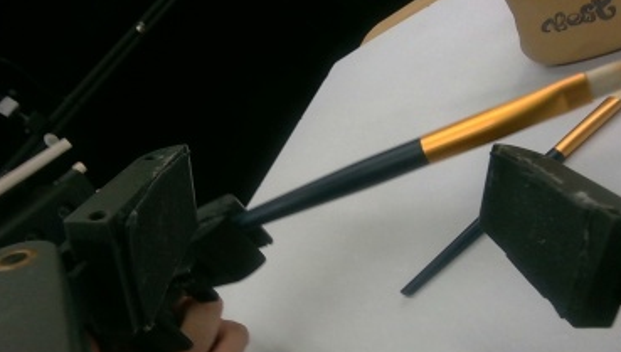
point column 337, row 174 distance from lens	10.5 cm
the tan pouch-shaped holder at column 578, row 16 distance from point column 514, row 221	16.1 cm
the tan pouch-shaped holder at column 578, row 16 depth (from camera)	18.2 cm
nearer the camera, point column 271, row 138 or point column 514, row 221	Point column 514, row 221
